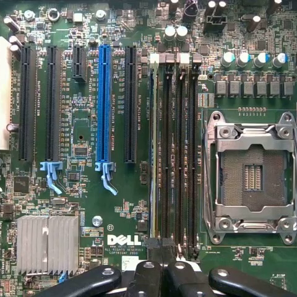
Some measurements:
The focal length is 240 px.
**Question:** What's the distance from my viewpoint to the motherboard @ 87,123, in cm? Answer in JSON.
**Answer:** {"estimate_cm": 19.5}

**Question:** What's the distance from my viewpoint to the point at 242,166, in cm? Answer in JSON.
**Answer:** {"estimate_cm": 18.9}

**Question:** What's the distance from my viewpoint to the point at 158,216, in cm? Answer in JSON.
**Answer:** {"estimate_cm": 18.8}

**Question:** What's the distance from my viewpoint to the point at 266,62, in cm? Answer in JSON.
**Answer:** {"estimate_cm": 19.4}

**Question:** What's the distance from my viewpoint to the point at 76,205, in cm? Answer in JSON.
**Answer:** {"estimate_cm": 19.1}

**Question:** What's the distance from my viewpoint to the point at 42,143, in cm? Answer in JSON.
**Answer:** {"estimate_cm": 19.5}

